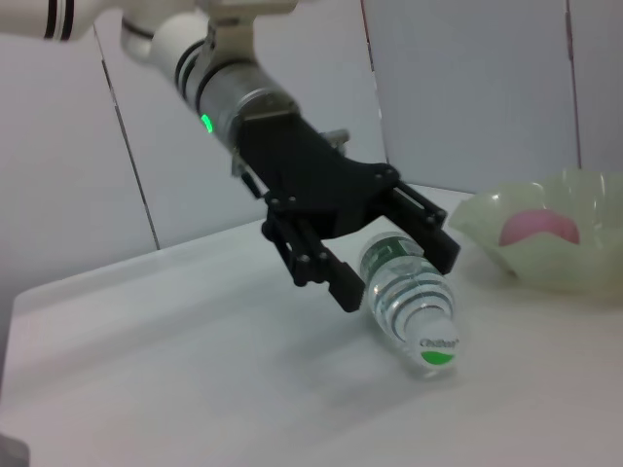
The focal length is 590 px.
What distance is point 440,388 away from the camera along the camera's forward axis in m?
0.377

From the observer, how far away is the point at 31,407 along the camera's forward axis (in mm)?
466

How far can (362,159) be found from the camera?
0.993m

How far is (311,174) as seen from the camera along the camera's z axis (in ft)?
1.171

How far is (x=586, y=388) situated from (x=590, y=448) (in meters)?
0.055

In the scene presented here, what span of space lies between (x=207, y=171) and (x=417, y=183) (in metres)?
0.331

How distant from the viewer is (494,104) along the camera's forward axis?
739 mm

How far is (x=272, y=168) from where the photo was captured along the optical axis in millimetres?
364

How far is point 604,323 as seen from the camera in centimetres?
41.5

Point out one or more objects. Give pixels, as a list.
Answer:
- clear water bottle [409, 303]

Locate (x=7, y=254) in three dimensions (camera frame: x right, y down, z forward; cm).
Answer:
(-41.8, 2.6, 80.2)

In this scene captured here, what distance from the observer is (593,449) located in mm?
298

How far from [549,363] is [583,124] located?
343 mm

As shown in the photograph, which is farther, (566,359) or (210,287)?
(210,287)

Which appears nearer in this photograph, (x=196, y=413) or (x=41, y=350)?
(x=196, y=413)

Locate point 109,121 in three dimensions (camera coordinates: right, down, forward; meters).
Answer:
(-0.288, -0.157, 0.821)

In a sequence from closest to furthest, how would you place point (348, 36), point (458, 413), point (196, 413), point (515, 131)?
point (458, 413)
point (196, 413)
point (515, 131)
point (348, 36)

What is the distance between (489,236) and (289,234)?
0.281m
